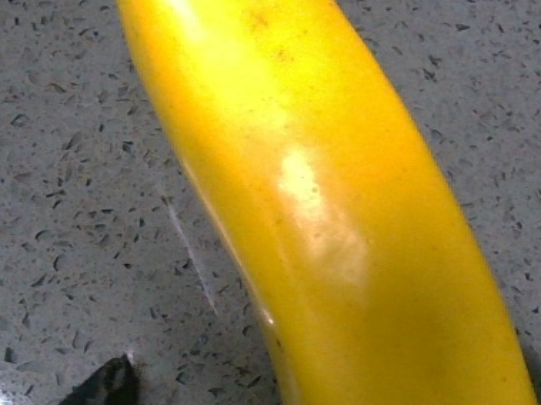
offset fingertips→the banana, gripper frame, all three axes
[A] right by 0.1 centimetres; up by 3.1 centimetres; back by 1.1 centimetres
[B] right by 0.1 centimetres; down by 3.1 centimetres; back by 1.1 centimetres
A
